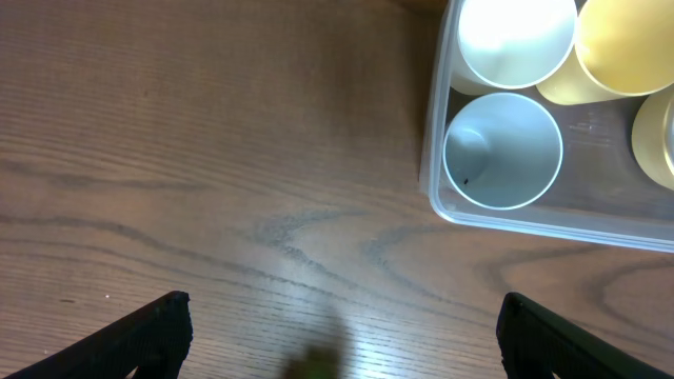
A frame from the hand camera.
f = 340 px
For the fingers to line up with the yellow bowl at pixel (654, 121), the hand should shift 25.2 centimeters right.
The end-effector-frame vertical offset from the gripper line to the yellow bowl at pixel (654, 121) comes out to 0.2 centimeters up.
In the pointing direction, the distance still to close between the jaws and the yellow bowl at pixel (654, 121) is 19.7 centimeters.
